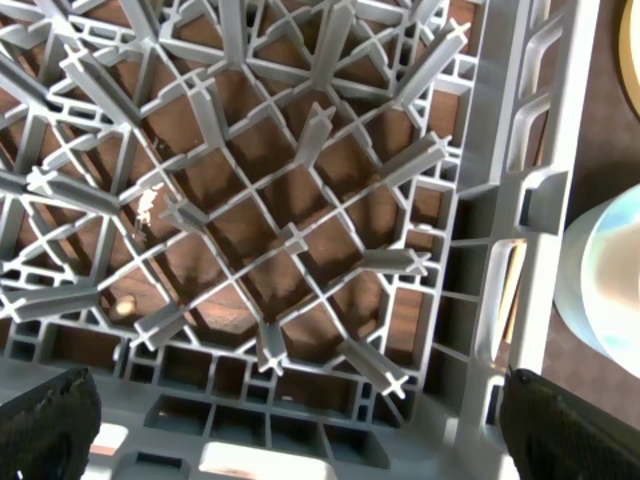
hey which is further back, the blue bowl near x=594, y=287 or pixel x=622, y=35
A. pixel x=622, y=35
B. the blue bowl near x=594, y=287
Answer: A.
Which sits in front relative to the camera, pixel x=28, y=419 or the rack near x=267, y=240?
A. pixel x=28, y=419
B. the rack near x=267, y=240
Answer: A.
how far away is pixel x=486, y=438 from the camera in this shot
A. 112 mm
B. 205 mm
Answer: B.
What's the camera depth reading for pixel x=260, y=436?
A. 120 mm
B. 62 mm
C. 234 mm
Answer: C.
In the actual world, the rack near x=267, y=240 is how far from the blue bowl near x=594, y=287?
A. 309 mm
B. 186 mm
Answer: B.
